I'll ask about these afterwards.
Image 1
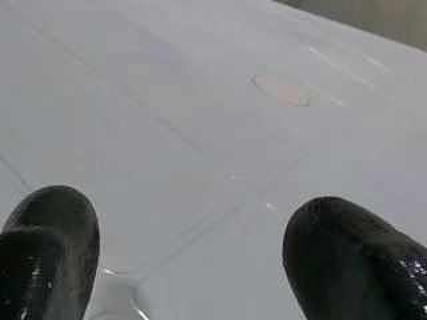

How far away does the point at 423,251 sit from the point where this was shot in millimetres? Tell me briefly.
81 mm or so.
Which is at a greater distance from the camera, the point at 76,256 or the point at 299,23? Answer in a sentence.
The point at 299,23 is the more distant one.
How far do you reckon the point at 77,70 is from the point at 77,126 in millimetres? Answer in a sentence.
That's roughly 76 mm.
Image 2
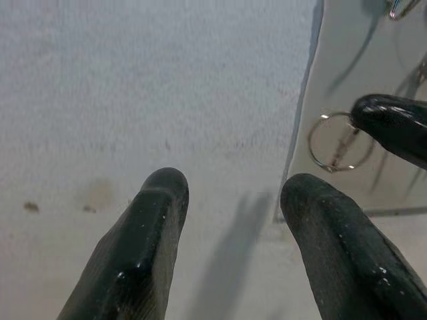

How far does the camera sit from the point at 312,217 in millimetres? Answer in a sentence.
The camera is 79 mm from the point at 312,217.
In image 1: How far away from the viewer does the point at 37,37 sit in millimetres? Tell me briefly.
Close to 360 mm.
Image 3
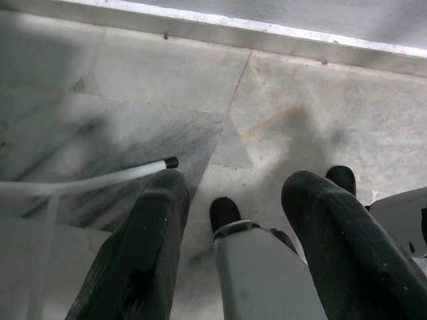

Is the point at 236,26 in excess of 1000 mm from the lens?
no
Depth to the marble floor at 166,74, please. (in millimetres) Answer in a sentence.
The camera is 652 mm from the marble floor at 166,74.
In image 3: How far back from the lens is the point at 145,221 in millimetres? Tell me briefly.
About 66 mm from the camera.
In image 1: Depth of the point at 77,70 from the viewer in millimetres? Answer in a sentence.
It's roughly 337 mm from the lens.
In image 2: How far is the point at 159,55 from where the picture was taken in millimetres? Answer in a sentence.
I'd estimate 153 mm.
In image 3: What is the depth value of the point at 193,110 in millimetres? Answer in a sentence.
The depth is 652 mm.
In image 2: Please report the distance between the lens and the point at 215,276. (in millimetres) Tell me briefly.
Estimated at 235 mm.
